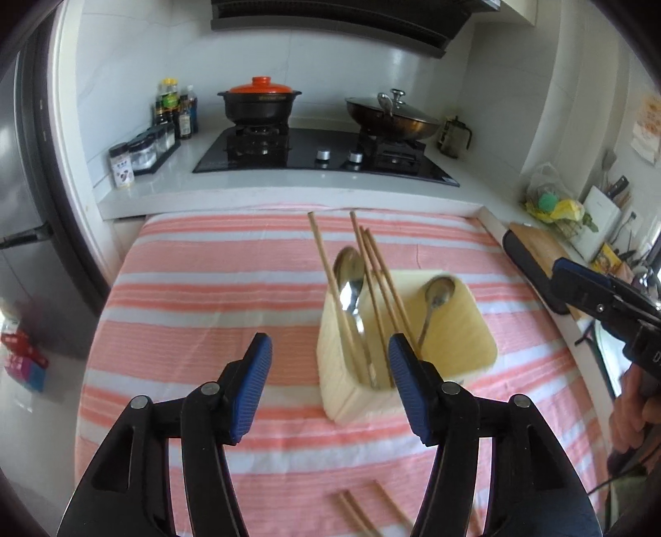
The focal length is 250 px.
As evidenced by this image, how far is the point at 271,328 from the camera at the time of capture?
12.94 inches

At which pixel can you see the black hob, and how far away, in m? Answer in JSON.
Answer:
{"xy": [326, 153], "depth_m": 0.602}

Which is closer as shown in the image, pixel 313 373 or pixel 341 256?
pixel 341 256

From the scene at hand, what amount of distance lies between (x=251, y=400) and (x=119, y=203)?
2.011ft

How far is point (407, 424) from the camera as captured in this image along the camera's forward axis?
257mm

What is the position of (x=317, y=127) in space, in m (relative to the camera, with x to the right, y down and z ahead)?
(-0.044, -0.593, 0.916)

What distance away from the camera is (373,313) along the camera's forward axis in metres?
0.26

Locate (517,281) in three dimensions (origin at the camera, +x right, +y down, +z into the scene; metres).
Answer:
(0.443, 0.019, 0.479)

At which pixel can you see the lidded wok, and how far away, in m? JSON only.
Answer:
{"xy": [393, 116], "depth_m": 0.581}

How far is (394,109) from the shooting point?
600 millimetres

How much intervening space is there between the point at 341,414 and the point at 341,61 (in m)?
1.08

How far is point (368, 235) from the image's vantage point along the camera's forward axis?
0.25 meters

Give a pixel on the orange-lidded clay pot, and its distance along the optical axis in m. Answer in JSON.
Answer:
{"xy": [259, 101], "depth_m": 0.547}

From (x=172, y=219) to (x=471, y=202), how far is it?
75.0 centimetres

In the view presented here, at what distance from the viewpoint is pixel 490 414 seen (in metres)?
0.06

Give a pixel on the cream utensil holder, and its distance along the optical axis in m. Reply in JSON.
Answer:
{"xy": [463, 331], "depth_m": 0.249}

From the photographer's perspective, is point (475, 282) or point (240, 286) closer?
point (240, 286)

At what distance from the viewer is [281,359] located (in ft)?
0.98

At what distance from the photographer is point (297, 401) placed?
0.27 metres

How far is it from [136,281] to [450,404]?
17.93 inches

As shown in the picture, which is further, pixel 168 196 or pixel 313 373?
pixel 168 196
